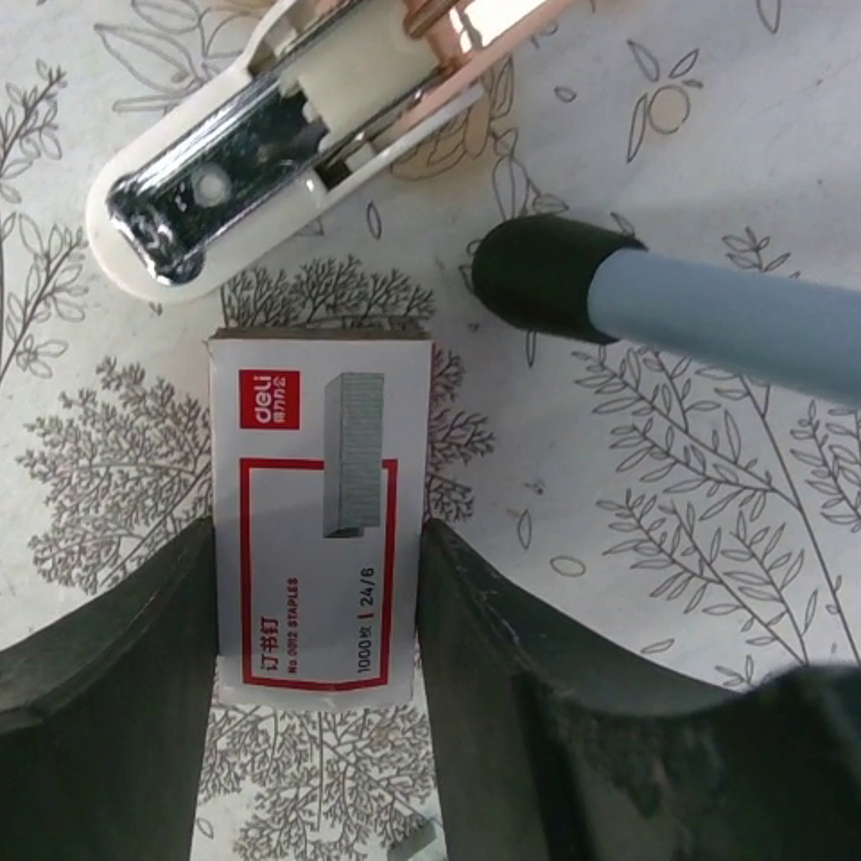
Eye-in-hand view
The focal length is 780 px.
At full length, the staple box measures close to 2.7 in.
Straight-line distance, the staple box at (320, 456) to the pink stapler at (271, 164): 1.8 in.
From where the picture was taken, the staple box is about 5.1 in away.
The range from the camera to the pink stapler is 4.7 in.
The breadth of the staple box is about 1.4 in.
